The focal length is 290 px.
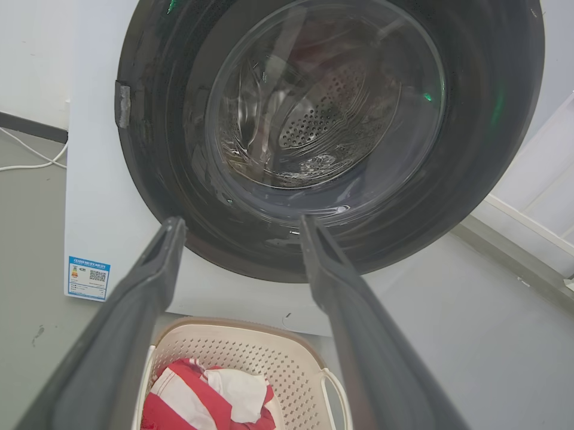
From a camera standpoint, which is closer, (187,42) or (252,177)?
(187,42)

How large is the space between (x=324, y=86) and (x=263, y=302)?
432mm

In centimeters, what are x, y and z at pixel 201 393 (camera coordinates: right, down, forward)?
(-13.5, 28.3, 45.3)

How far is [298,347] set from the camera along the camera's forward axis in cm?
54.9

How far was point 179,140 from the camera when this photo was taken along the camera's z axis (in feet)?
1.149

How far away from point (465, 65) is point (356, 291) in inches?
15.06

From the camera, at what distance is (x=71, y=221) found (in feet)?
1.374

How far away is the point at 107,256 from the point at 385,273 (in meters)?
0.524

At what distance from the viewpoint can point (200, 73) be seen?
316 mm

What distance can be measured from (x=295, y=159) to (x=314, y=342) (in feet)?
1.605

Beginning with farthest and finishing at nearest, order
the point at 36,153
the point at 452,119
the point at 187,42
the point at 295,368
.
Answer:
the point at 36,153, the point at 295,368, the point at 452,119, the point at 187,42

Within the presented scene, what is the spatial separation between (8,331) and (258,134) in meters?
0.565

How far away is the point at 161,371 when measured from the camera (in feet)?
1.576

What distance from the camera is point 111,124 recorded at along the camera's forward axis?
0.335m

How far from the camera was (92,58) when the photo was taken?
289mm

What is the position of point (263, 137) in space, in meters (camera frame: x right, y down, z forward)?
(-0.035, -0.116, 0.433)

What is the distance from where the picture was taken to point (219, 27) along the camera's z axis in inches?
11.39

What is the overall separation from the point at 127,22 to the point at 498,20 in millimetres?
385

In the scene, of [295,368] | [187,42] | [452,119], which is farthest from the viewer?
[295,368]

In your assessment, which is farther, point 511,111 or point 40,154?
point 40,154

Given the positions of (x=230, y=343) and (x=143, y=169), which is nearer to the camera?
(x=143, y=169)

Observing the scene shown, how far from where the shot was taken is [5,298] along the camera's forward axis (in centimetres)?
49.2

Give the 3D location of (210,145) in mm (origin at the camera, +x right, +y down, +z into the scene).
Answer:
(-104, -94, 383)
